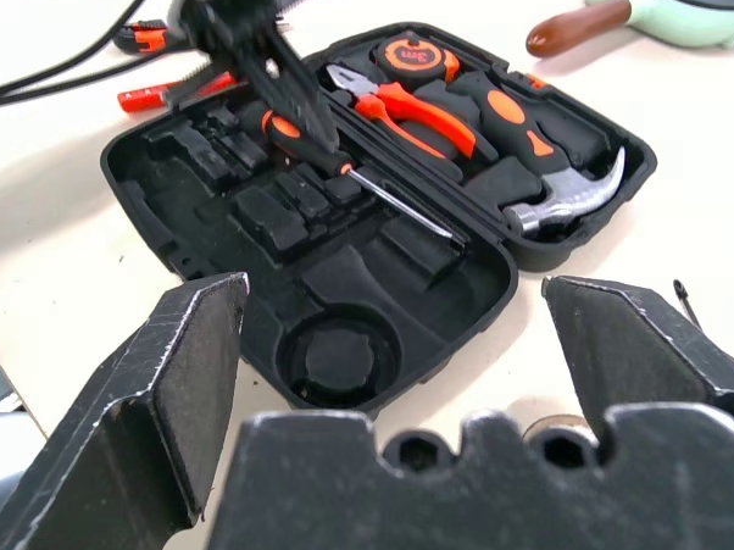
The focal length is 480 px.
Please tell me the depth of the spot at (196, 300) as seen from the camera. 2.9 in
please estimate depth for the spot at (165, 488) 2.5 in
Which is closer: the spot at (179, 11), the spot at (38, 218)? The spot at (179, 11)
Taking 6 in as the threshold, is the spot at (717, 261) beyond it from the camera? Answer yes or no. Yes
